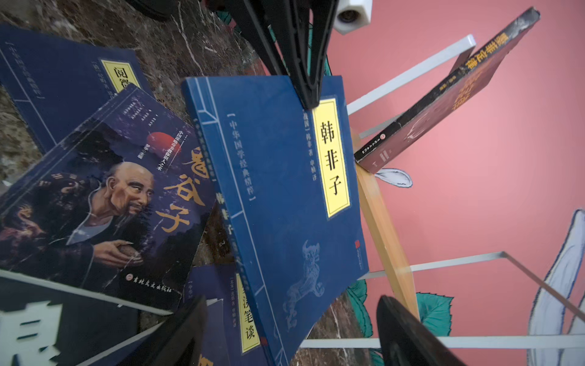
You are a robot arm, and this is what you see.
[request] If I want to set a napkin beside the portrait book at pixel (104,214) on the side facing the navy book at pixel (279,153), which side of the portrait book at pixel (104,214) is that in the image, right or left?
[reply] right
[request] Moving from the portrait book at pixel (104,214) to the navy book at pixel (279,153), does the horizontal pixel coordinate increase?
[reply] yes
